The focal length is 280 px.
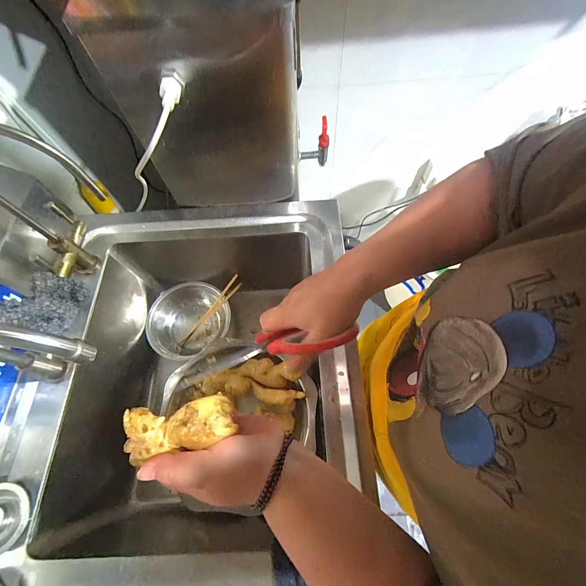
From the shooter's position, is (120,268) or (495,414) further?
(120,268)

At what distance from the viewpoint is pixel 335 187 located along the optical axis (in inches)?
44.98

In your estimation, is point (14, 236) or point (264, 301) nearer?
point (14, 236)

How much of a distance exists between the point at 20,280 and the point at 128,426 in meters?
0.471

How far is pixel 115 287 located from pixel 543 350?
27.14 inches

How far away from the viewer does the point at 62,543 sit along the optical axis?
1.323 ft

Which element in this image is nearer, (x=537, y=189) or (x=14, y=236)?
(x=537, y=189)

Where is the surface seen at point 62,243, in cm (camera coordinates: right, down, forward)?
(-39.6, -8.5, 48.9)

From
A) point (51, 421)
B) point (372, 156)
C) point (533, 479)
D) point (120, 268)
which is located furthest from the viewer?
point (372, 156)

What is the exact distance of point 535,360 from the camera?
17.9 centimetres

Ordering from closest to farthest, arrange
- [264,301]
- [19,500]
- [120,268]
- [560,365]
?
1. [560,365]
2. [19,500]
3. [120,268]
4. [264,301]

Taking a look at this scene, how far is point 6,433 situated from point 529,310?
683 mm

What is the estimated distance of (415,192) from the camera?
45.87 inches

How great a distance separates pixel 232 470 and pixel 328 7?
921 millimetres

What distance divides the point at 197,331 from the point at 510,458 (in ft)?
2.311

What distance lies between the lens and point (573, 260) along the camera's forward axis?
0.585 feet

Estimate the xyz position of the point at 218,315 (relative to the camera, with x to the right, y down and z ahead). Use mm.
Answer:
(-200, 60, 764)

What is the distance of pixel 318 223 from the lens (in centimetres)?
58.5

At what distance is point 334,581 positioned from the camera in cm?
20.1

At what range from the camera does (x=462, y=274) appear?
25.7 centimetres

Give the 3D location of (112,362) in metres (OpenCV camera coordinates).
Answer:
(-0.384, 0.148, 0.606)

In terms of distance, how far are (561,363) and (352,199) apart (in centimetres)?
112.8

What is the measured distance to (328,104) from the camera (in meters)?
0.818
